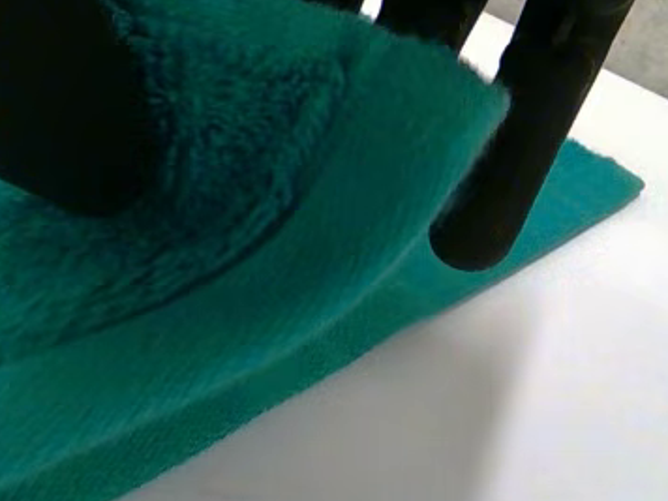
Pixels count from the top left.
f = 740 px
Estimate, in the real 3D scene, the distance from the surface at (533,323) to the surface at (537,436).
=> approx 0.043 metres
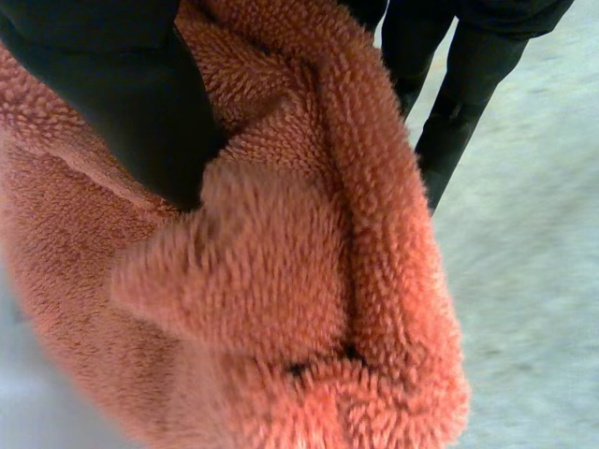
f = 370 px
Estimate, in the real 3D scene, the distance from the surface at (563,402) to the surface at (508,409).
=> approx 0.061 metres
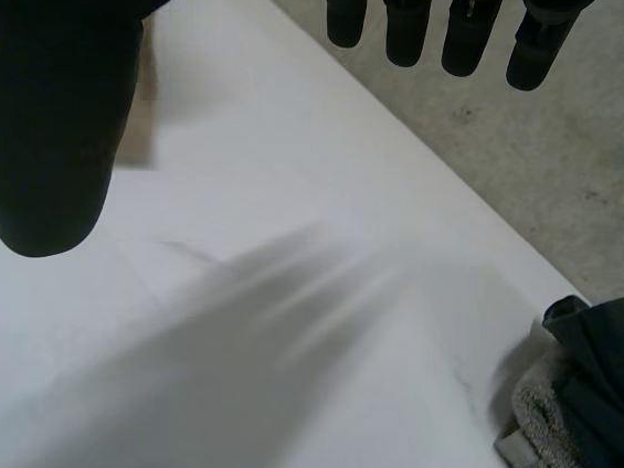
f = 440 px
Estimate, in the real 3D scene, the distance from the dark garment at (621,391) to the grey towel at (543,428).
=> approx 0.051 metres
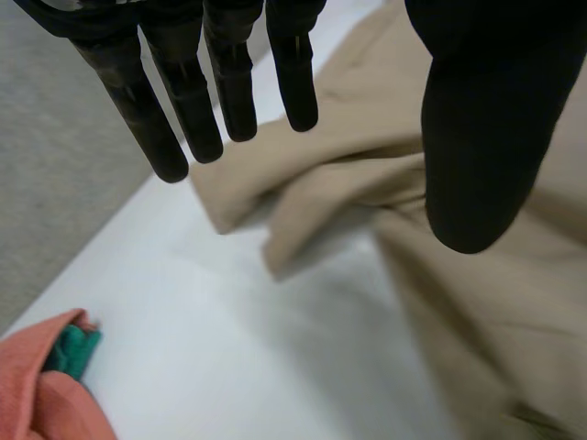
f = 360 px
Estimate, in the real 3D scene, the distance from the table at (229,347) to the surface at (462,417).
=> approx 0.171 metres
